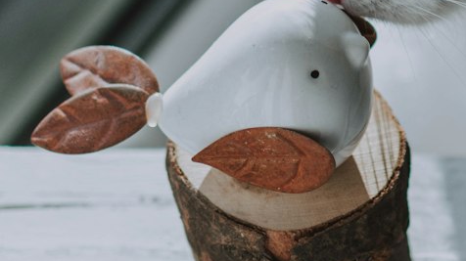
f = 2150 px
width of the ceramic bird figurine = 46 mm
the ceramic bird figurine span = 94 mm
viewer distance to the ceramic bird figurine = 606 mm
